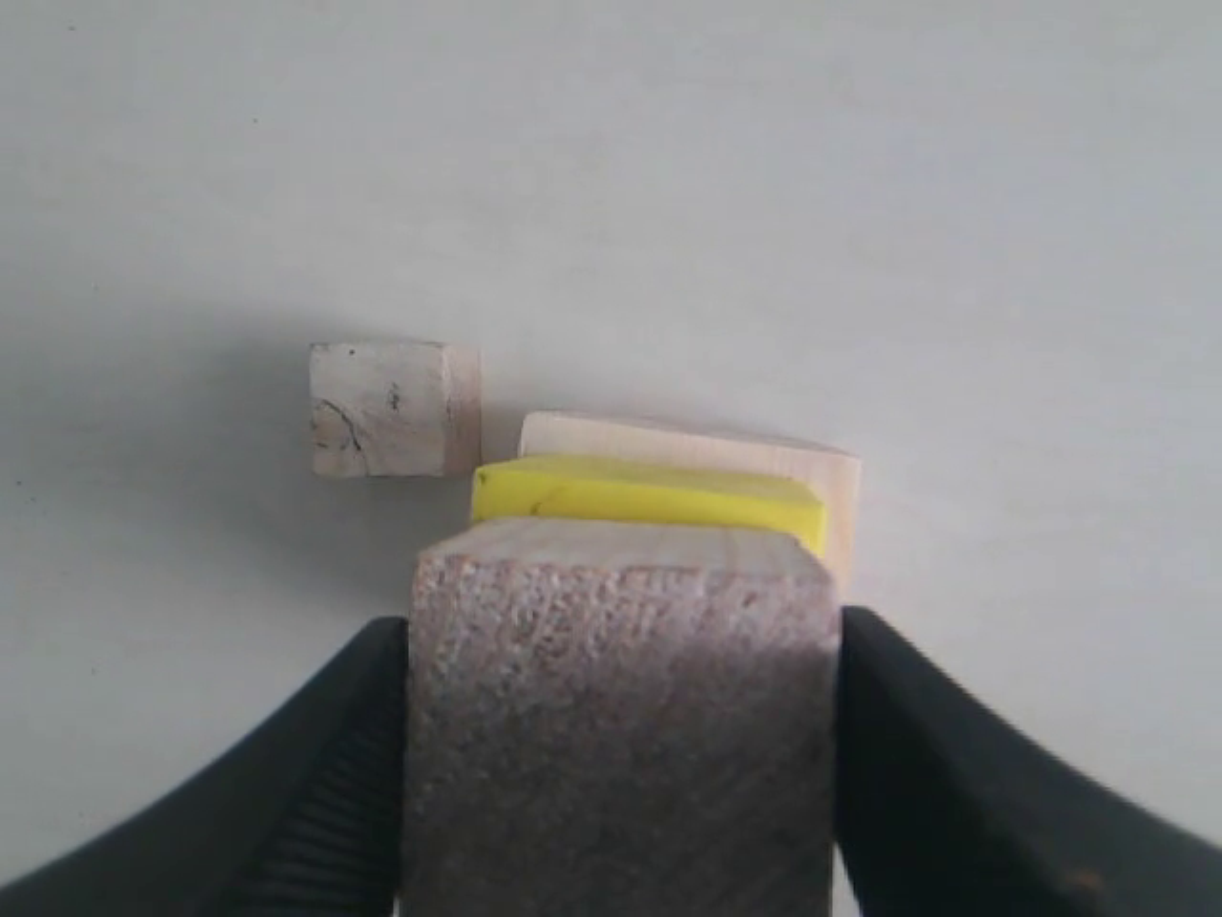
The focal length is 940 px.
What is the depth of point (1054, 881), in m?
0.061
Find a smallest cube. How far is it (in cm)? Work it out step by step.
Position in the image: (396, 402)
Edge pixels: (314, 410), (480, 406)
Size in pixels = √((480 − 314)² + (410 − 406)²) = 166 px
Physical size ≈ 5.1 cm
Distance from the camera = focal length × physical size / size in pixels = 940 × 5.1 / 166 = 28.9 cm
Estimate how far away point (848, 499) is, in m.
0.215
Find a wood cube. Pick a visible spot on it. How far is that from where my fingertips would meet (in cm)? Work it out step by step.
Where the fingertips would meet: at (619, 684), depth ≈ 12.0 cm
Wood cube: at (634, 702), depth ≈ 9.4 cm
Forward = object depth − fingertip depth = 9.4 − 12.0 = -2.6 cm
Right of the fingertips ≈ 0.1 cm
Down from the fingertips ≈ -0.5 cm
Total distance = √(forward² + right² + down²) = √((-2.6)² + 0.1² + (-0.5)²) = 2.6 cm
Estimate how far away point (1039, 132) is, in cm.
28.4
